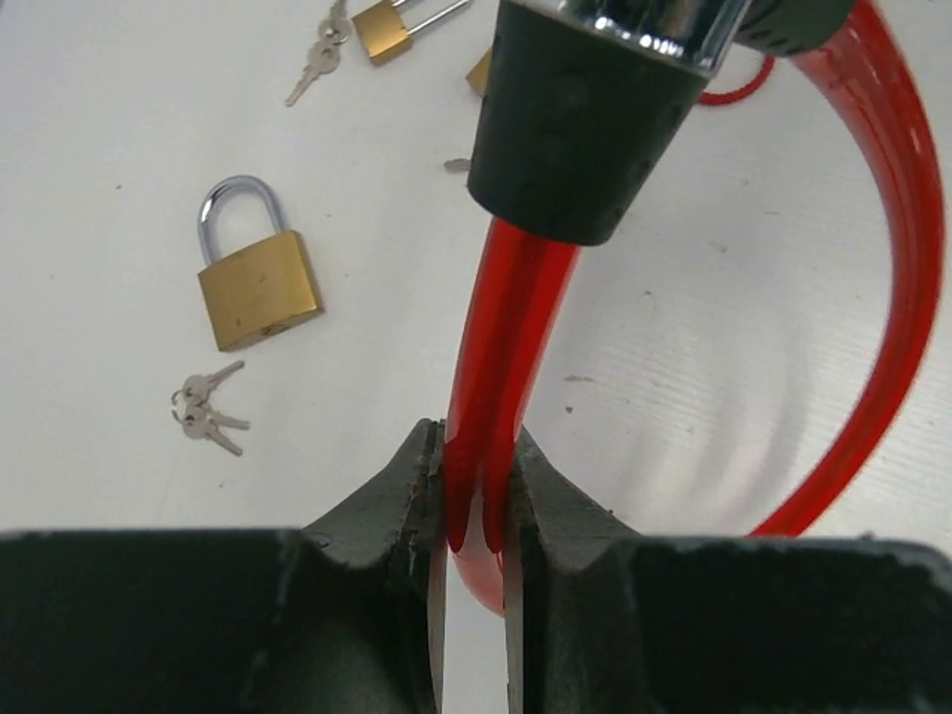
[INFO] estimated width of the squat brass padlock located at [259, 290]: 66 millimeters
